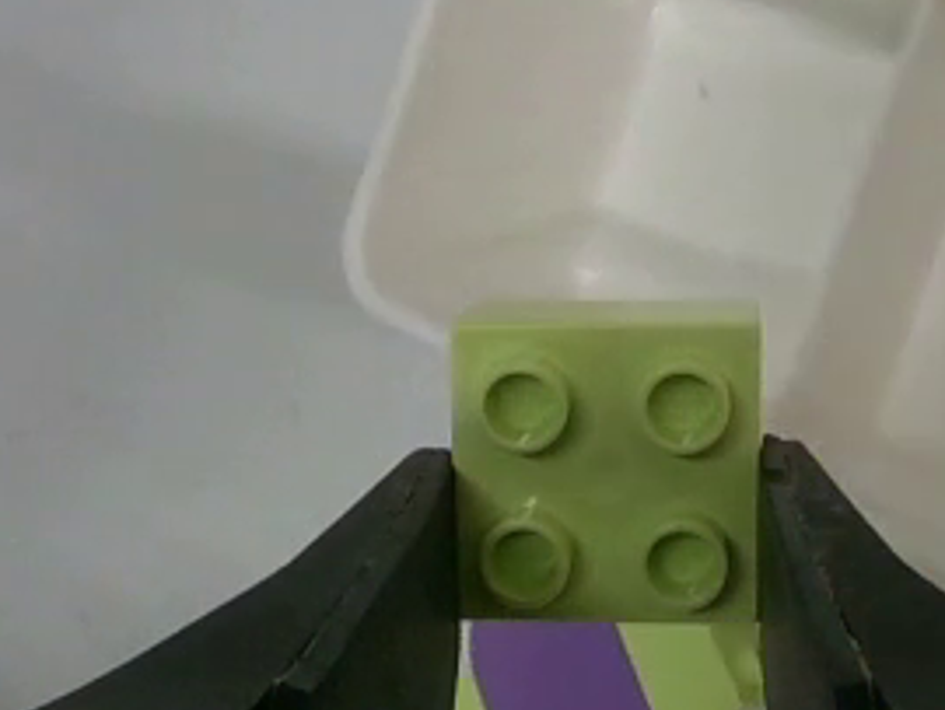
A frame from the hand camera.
What's the distance from my viewpoint to the yellow-green brick located at 603,417? Reply in plain English.

That's 5 inches.

Let's figure out how wide the yellow-green brick located at 603,417 is. Reply in plain English.

About 1 inch across.

